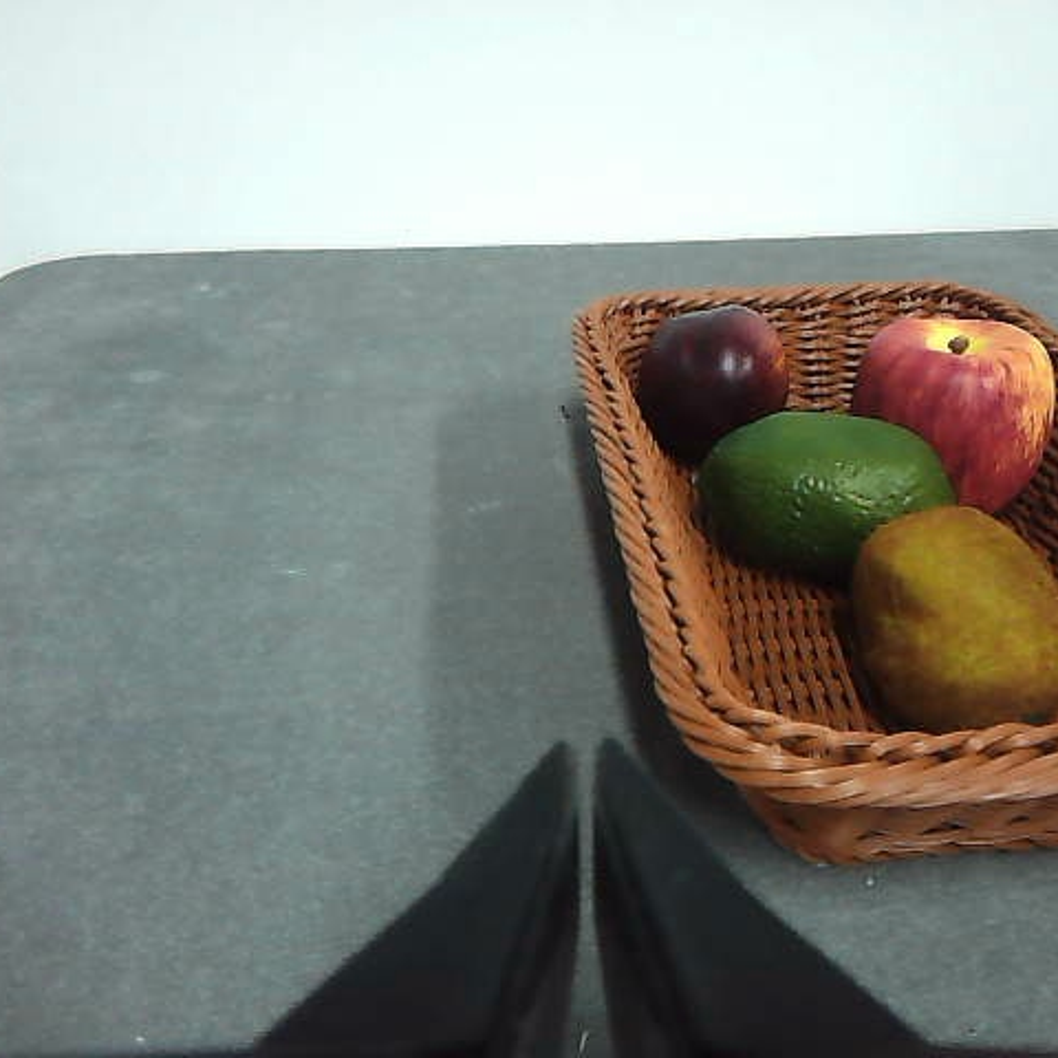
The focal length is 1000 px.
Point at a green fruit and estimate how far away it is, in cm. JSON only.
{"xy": [799, 486], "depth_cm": 31.7}
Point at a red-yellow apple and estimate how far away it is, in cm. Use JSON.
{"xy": [970, 384], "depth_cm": 34.1}
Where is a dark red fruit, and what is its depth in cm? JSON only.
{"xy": [715, 362], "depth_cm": 38.1}
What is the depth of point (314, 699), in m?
0.31
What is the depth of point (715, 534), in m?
0.36
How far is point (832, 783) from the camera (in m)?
0.20
